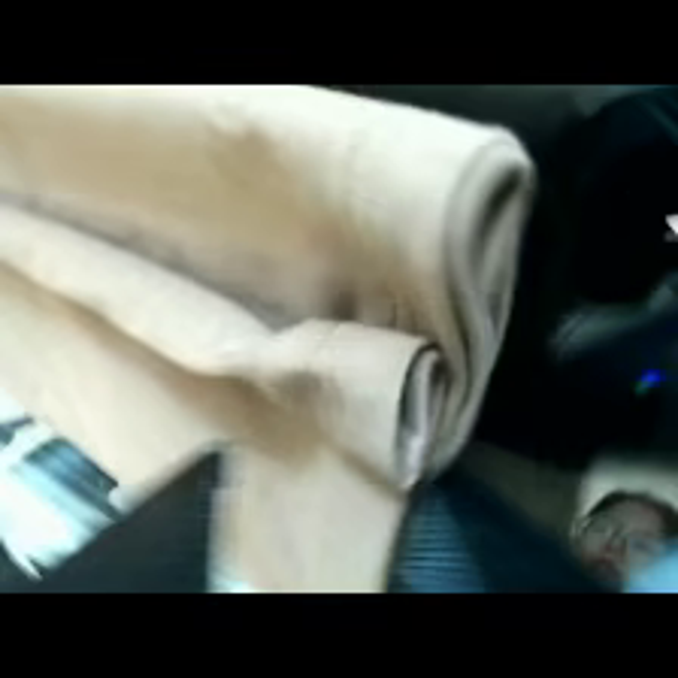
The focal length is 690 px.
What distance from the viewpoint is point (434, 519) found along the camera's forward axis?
186mm

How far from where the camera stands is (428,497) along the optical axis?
0.186 metres

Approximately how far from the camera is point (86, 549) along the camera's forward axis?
0.363ft

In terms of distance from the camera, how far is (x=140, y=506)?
127 mm

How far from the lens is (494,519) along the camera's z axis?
0.125 metres
